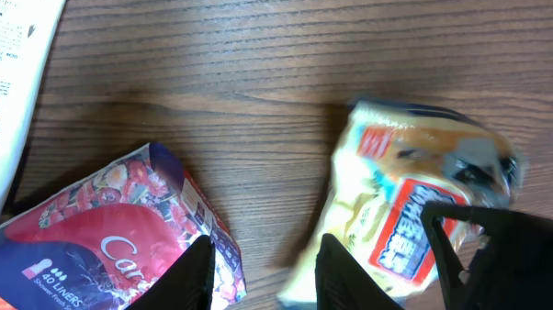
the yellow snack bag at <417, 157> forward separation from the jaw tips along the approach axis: 10 cm.
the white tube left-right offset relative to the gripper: 12 cm to the left.
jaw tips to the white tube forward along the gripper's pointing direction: 9 cm.
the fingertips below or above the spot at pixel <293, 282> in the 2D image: Above.
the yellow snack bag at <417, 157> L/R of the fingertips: Right.
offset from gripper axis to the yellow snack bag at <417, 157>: 11 cm to the right; 2 cm down.
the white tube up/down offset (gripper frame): 7 cm up.
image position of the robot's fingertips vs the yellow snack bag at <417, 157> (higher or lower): Lower.
